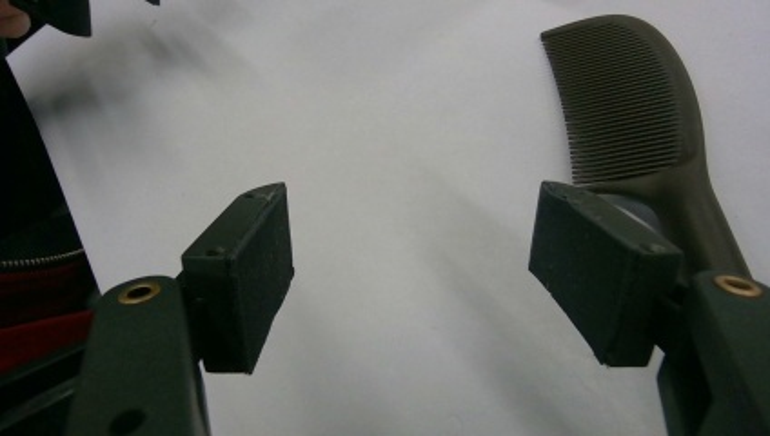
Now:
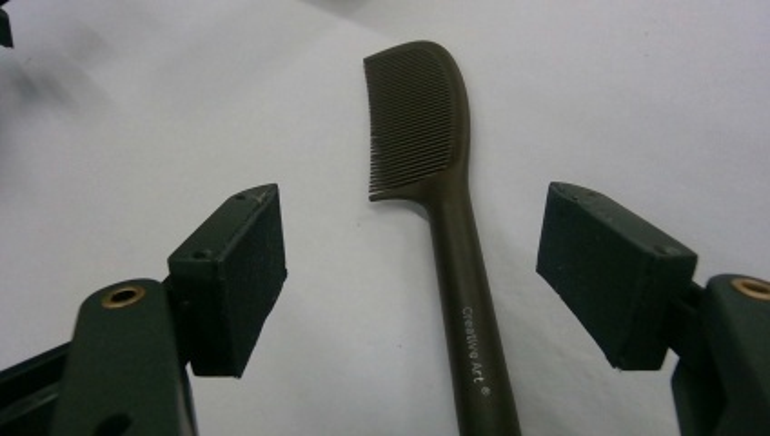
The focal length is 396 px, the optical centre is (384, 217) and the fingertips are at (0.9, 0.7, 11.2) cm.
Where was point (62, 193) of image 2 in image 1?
[203, 159]
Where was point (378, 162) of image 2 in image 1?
[581, 150]
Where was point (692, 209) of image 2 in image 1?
out of view
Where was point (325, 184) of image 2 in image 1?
[512, 171]
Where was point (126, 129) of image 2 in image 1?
[266, 96]
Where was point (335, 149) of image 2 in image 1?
[519, 133]
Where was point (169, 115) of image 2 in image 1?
[313, 83]
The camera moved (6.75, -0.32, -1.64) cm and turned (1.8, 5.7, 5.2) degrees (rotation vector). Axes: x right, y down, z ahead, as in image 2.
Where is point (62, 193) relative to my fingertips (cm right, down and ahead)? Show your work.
In image 1: (203, 159)
Lens distortion: small
With the camera's turn undone = (203, 159) rotated by (-1.8, -5.7, -5.2) degrees = (149, 188)
Disparity in x = 149 - 62 = 87 px
Pixels from centre = 149 - 384 = -235 px
Depth = (focal length × move right - pixels from centre × move ahead) / disparity = (396 × 6.75 - (-235) × (-1.64)) / 87 = (2673 - 385.4) / 87 = 2287.6 / 87 = 26.3 cm
Right of the camera ≈ -21.6 cm
Down from the camera ≈ -1.6 cm
From the fingertips = (right, down, depth) - fingertips = (-21.6, -1.6, 26.3) - (0.9, 0.7, 11.2) = (-22.5, -2.3, 15.1) cm
Between the fingers? no
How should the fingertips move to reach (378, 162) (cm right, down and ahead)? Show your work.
In image 1: (581, 150)
Lens distortion: small
With the camera's turn undone = (581, 150) rotated by (-1.8, -5.7, -5.2) degrees = (527, 150)
Disparity in x = 527 - 378 = 149 px
Pixels from centre = 527 - 384 = 143 px
Depth = (focal length × move right - pixels from centre × move ahead) / disparity = (396 × 6.75 - 143 × (-1.64)) / 149 = (2673 - (-234.52)) / 149 = 2907.52 / 149 = 19.5 cm
Right of the camera = (x - centre x) × depth / focal length = (378 - 384) × 19.5 / 396 = -0.3 cm
Down from the camera = (y - centre y) × depth / focal length = (162 - 217) × 19.5 / 396 = -2.7 cm
From the fingertips = (right, down, depth) - fingertips = (-0.3, -2.7, 19.5) - (0.9, 0.7, 11.2) = (-1.2, -3.4, 8.3) cm
Between the fingers? no
